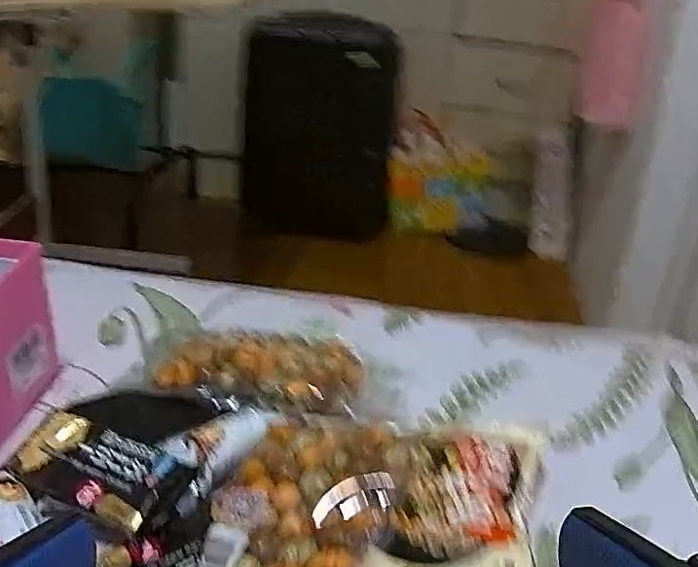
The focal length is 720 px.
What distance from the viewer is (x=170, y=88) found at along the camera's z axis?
1794mm

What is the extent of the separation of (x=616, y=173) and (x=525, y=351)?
0.998 metres

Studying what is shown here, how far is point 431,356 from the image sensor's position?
0.589 metres

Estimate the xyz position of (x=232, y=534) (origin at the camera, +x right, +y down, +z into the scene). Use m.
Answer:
(-0.057, 0.122, 0.337)

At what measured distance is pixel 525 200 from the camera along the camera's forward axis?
1.949 meters

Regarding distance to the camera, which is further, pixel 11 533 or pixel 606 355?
pixel 606 355

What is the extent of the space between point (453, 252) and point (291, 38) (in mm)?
671

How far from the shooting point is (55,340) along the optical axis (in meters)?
0.565

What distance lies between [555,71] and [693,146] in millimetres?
664

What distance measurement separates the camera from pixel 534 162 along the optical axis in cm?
189.3

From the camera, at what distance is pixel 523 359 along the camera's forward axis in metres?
0.598

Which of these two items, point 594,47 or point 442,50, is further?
point 442,50

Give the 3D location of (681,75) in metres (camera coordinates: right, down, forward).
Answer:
(0.597, -0.385, 1.178)

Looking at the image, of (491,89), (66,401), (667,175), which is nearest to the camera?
(66,401)

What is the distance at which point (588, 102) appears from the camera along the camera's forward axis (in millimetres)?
1433

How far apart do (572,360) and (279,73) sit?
1220mm

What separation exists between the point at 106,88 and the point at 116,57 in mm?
314

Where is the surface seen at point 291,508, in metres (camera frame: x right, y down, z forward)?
(-0.029, 0.114, 0.357)

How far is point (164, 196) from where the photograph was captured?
6.439 feet

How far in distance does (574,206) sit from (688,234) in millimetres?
528

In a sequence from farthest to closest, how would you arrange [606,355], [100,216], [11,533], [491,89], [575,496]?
1. [491,89]
2. [100,216]
3. [606,355]
4. [575,496]
5. [11,533]

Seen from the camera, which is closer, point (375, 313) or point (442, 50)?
point (375, 313)

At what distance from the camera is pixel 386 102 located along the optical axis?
1.667 metres
